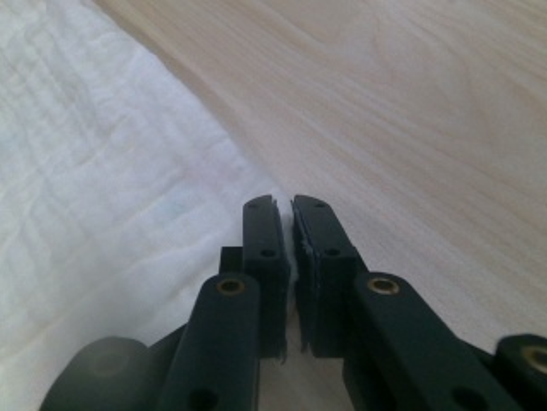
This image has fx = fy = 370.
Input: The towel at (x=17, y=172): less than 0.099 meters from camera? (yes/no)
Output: no
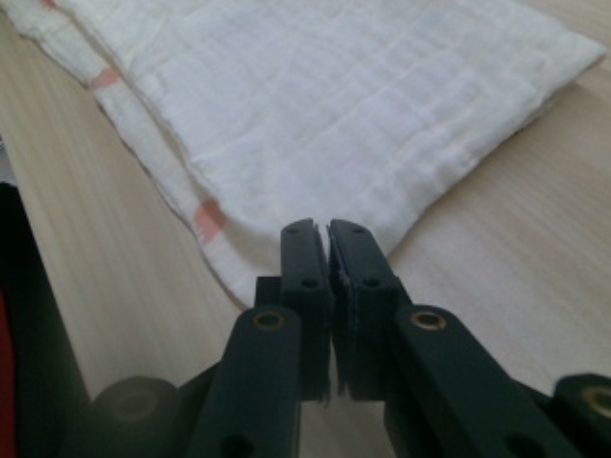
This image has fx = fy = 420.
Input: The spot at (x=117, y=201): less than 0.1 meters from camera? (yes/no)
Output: no
